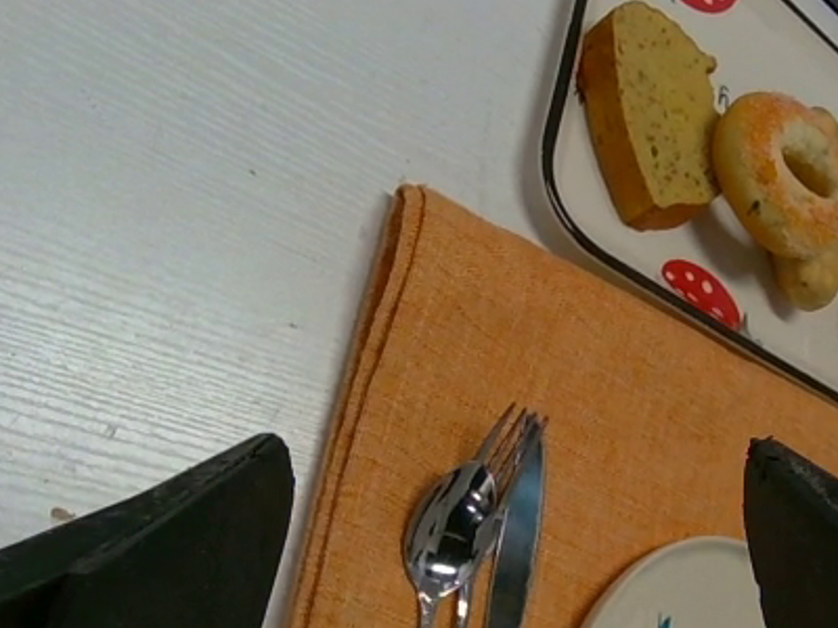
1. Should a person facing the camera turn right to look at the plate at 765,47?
no
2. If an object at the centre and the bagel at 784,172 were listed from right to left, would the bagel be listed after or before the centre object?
before
